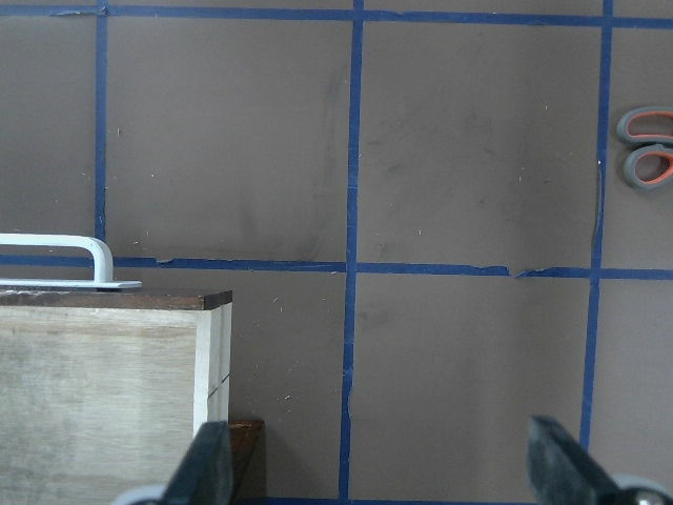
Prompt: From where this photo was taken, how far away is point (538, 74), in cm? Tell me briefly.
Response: Looking through the camera, point (538, 74) is about 46.1 centimeters away.

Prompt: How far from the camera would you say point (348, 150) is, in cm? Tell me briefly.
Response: Point (348, 150) has a depth from the camera of 46.6 centimeters.

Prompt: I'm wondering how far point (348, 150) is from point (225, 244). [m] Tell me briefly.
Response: The estimated distance from point (348, 150) to point (225, 244) is 0.149 meters.

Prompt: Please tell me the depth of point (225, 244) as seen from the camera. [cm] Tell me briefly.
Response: Point (225, 244) lies at roughly 47.2 centimeters from the camera.

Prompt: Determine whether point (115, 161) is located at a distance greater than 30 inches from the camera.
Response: no

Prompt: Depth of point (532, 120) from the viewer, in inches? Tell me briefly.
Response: Point (532, 120) appears at a camera distance of 18.3 inches.

